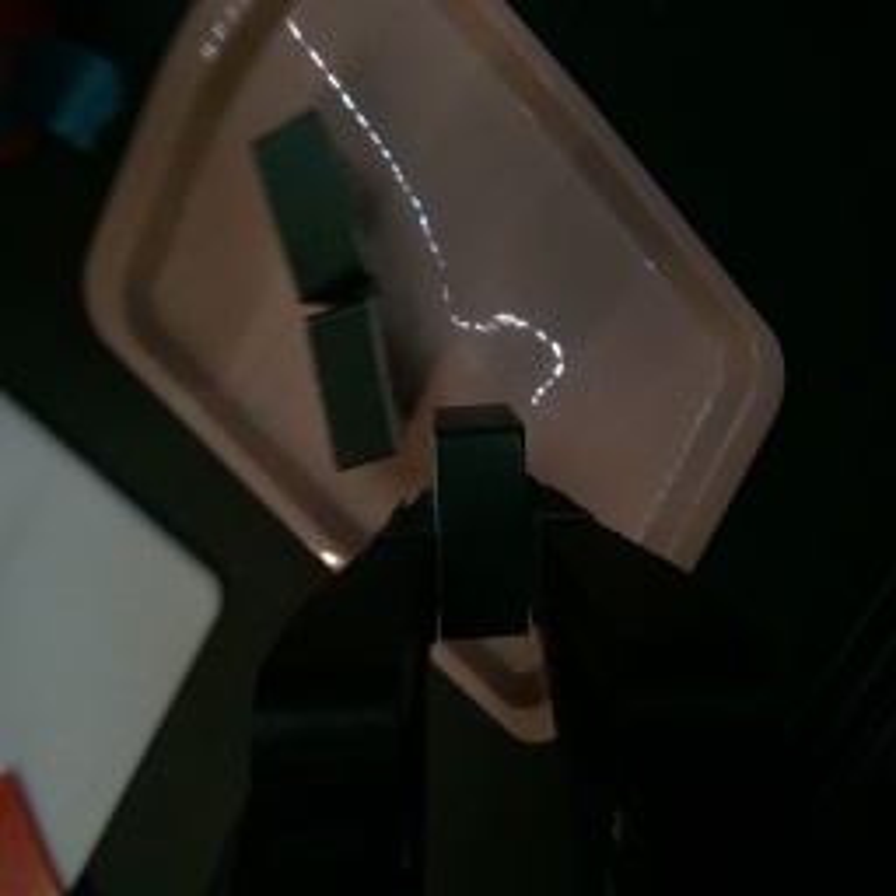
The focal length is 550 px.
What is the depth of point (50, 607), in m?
0.202
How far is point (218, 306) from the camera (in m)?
0.191
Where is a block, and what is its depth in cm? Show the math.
Position in the image: (299, 173)
Endpoints: (278, 223), (348, 200)
Size in pixels = sqrt((348 - 278)**2 + (223 - 200)**2) = 74 px
True size ~ 2.0 cm
Distance = focal length * true size / size in pixels = 550 * 2.0 / 74 = 14.9 cm
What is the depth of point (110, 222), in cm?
17.5
